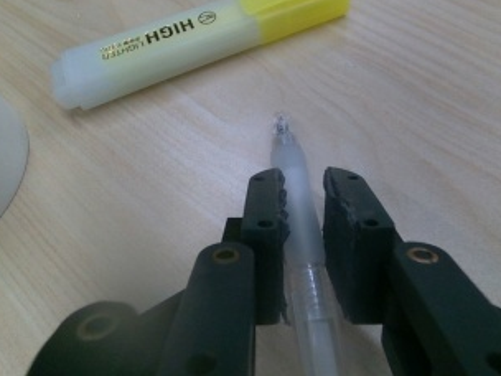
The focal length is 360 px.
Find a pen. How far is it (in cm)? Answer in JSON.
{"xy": [309, 289], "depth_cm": 8.5}
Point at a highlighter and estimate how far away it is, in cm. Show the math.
Position in the image: (114, 66)
Opposite edges: (189, 10), (208, 63)
Size in pixels = sqrt((208 - 189)**2 + (63 - 10)**2) = 56 px
Physical size ~ 2.2 cm
Depth = focal length * physical size / size in pixels = 360 * 2.2 / 56 = 14.1 cm
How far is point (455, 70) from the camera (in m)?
0.136
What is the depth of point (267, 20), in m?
0.140
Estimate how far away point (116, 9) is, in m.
0.169
